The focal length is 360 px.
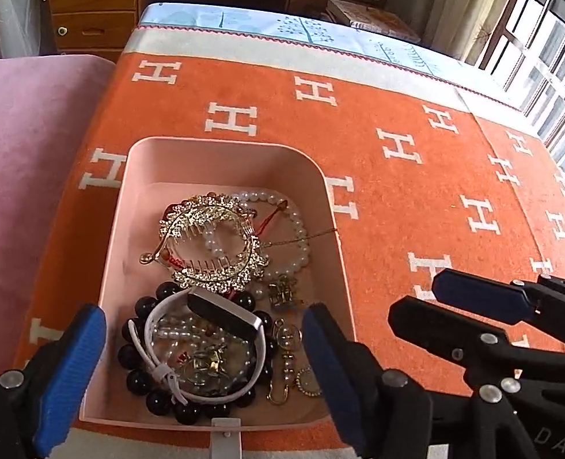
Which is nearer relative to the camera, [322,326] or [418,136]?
[322,326]

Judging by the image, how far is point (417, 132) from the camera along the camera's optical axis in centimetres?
37.8

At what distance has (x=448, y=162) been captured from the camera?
363mm

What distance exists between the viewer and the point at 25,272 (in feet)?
1.013

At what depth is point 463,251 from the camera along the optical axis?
0.293 m

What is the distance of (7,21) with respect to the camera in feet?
2.532

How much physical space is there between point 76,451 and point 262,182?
223mm

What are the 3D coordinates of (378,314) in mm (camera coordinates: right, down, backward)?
(70, 59, -240)

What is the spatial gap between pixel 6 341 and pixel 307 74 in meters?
0.449

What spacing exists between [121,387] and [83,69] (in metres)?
0.565

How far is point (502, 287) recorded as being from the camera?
150mm

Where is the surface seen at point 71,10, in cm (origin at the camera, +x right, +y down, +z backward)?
(-69.5, -77.1, -89.3)

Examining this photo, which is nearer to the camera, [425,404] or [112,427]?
[425,404]

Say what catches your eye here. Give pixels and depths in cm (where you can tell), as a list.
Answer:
- pearl string (295, 245)
- orange blanket (415, 206): 30.8 cm
- dark bead bracelet (145, 383)

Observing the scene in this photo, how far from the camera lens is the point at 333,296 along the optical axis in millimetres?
204

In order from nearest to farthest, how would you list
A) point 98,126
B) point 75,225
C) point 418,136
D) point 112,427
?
point 112,427, point 75,225, point 98,126, point 418,136

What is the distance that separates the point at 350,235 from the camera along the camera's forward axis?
272mm

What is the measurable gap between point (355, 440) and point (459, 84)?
1.949 ft
